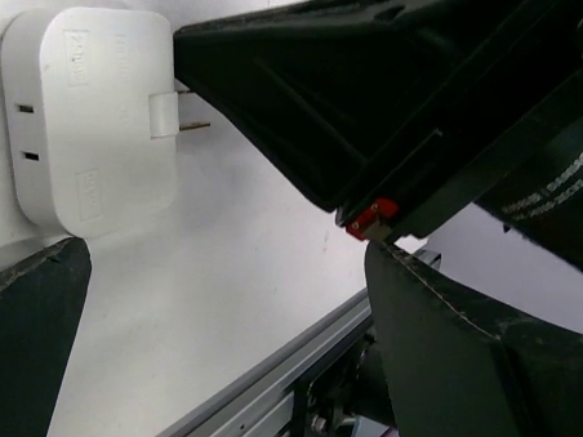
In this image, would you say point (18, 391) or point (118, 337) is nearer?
point (18, 391)

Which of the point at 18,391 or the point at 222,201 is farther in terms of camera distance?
the point at 222,201

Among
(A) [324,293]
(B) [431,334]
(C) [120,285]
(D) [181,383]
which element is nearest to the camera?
(B) [431,334]

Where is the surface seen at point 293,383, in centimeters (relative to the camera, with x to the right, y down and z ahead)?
(0.1, 11.1, 34.8)

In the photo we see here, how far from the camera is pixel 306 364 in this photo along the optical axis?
358mm

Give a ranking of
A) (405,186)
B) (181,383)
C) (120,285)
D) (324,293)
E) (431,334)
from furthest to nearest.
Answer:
(324,293) > (181,383) > (120,285) > (405,186) > (431,334)

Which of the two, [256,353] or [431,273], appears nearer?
[431,273]

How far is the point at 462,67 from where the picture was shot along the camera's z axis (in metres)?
0.132

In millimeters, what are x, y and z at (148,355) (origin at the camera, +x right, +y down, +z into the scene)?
(-58, 56, 205)

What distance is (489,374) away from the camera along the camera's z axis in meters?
0.079

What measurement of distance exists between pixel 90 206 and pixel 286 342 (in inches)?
8.07

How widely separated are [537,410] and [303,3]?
0.441 ft

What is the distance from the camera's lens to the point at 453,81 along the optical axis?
135 millimetres

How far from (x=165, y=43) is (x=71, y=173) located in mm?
54

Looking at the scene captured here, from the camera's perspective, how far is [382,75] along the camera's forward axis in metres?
0.149

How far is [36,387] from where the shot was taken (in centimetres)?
11.3

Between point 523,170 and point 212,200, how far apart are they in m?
0.125

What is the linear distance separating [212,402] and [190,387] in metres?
0.029

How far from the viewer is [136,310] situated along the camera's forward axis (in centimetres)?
19.2

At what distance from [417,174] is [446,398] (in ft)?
0.240

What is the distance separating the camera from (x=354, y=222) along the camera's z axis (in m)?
0.168

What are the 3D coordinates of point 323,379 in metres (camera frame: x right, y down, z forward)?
(0.022, 0.115, 0.371)

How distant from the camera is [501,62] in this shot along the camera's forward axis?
0.424 feet
